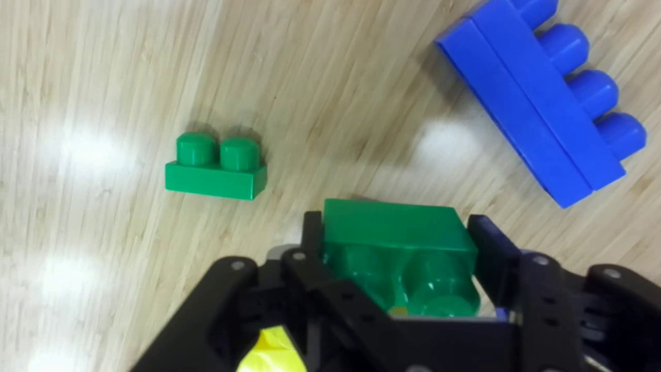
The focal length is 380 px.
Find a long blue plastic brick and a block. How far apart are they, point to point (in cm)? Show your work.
Long blue plastic brick: at (462, 43), depth ~ 20.0 cm
Block: at (214, 171), depth ~ 24.6 cm
Offset across the image ~ 15.9 cm
Depth offset = 24.6 - 20.0 = 4.6 cm
Straight-line distance = sqrt(offset across the image**2 + depth offset**2) = sqrt(15.9**2 + 4.6**2) = 16.6 cm
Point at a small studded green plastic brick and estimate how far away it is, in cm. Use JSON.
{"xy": [400, 247], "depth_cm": 14.9}
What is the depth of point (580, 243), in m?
0.28
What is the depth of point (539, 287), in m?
0.10
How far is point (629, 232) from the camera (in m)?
0.27
